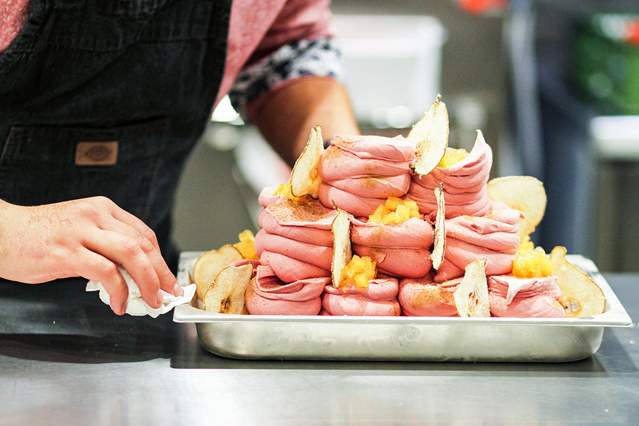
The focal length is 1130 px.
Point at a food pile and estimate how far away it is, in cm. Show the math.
Pixel: (397, 237)
Edges: (196, 263), (560, 247)
Apparent size = sqrt((560 - 196)^2 + (263 - 247)^2) = 364 px
Physical size ≈ 41.4 cm
Distance = focal length * physical size / apparent size = 1130 * 41.4 / 364 = 128.5 cm
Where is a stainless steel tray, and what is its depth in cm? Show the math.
Pixel: (403, 331)
Edges: (173, 319), (627, 325)
Apparent size = sqrt((627 - 173)^2 + (325 - 319)^2) = 454 px
Physical size ≈ 49.8 cm
Distance = focal length * physical size / apparent size = 1130 * 49.8 / 454 = 124.0 cm
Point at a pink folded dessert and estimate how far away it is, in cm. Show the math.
Pixel: (364, 172)
Edges: (319, 189), (413, 153)
Apparent size = sqrt((413 - 319)^2 + (189 - 153)^2) = 101 px
Physical size ≈ 11.4 cm
Distance = focal length * physical size / apparent size = 1130 * 11.4 / 101 = 127.5 cm
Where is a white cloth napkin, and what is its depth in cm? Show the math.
Pixel: (137, 300)
Edges: (86, 290), (187, 303)
Apparent size = sqrt((187 - 86)^2 + (303 - 290)^2) = 102 px
Physical size ≈ 11.3 cm
Distance = focal length * physical size / apparent size = 1130 * 11.3 / 102 = 125.2 cm
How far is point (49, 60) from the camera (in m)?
1.51
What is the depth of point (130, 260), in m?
1.21
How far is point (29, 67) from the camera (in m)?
1.49
